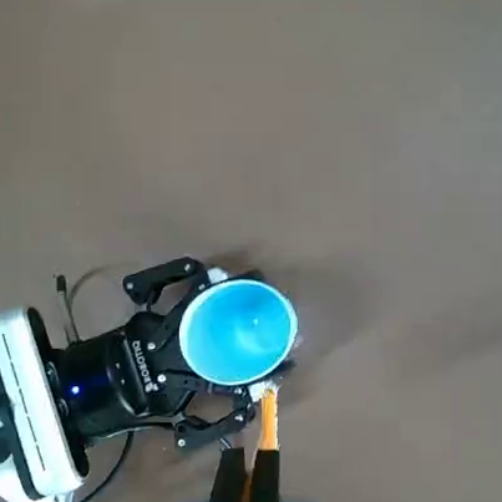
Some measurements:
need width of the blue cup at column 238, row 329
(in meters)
Best guess: 0.080 meters.
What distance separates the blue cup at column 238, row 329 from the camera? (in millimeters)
378 millimeters, roughly.
